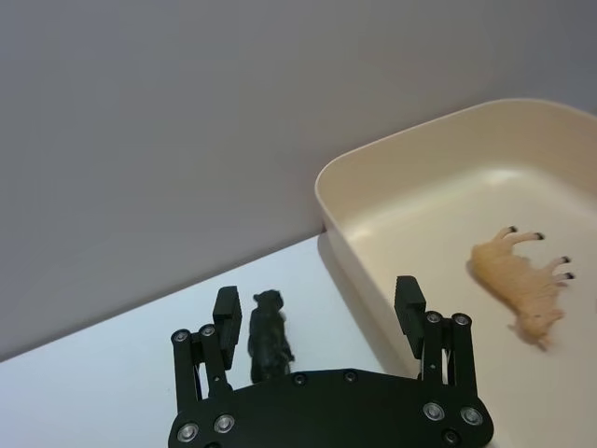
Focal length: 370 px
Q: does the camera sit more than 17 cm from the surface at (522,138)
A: yes
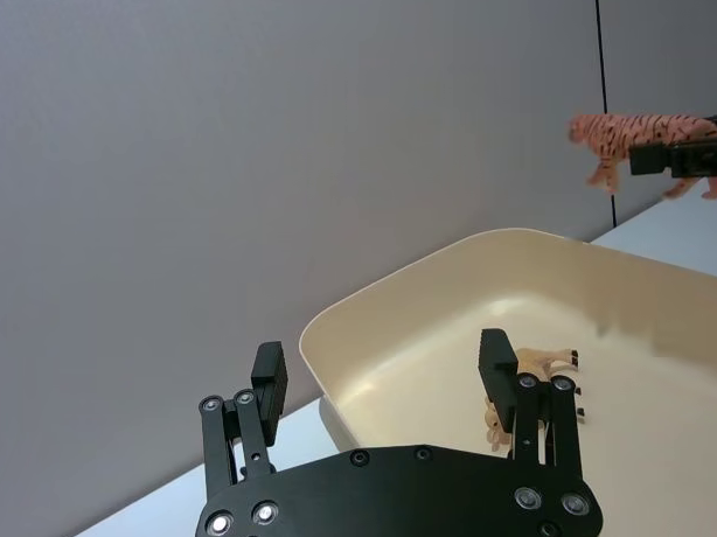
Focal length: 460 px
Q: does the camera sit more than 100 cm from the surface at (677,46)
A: no
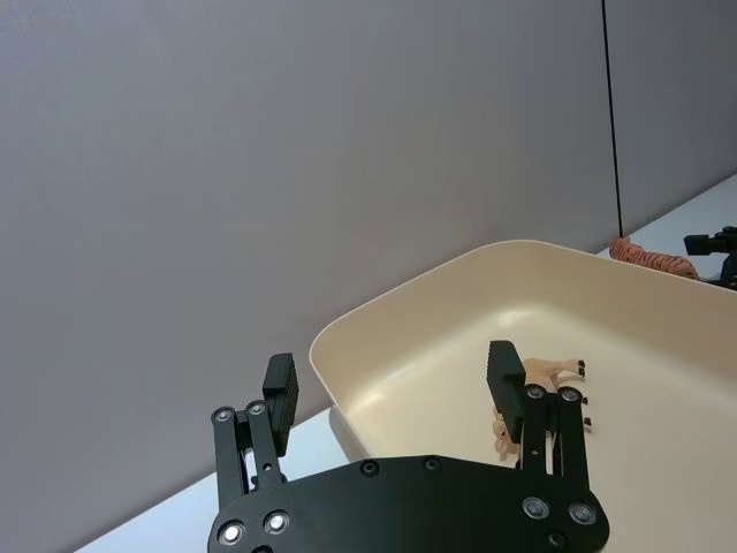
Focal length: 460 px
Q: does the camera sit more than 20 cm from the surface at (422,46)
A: yes
